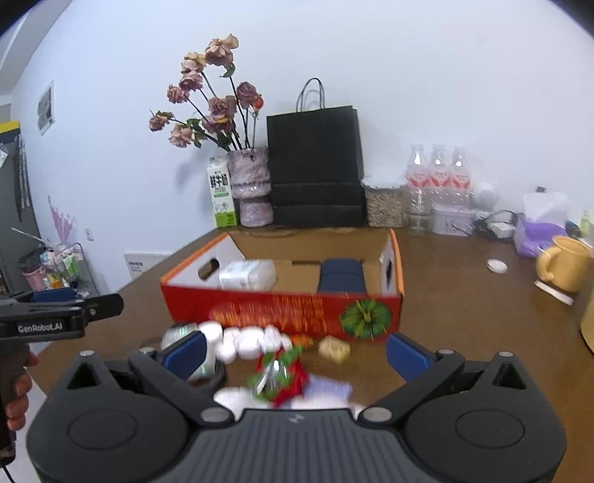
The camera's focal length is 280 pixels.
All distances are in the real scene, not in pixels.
1. How distant is pixel (410, 268) from pixel (338, 312)? No need to be exact.
25 cm
2. How far back from the lens is pixel (410, 268)? No need to be exact.
48 cm
3. hey which is further back, pixel (102, 113) or pixel (472, 230)
pixel (102, 113)
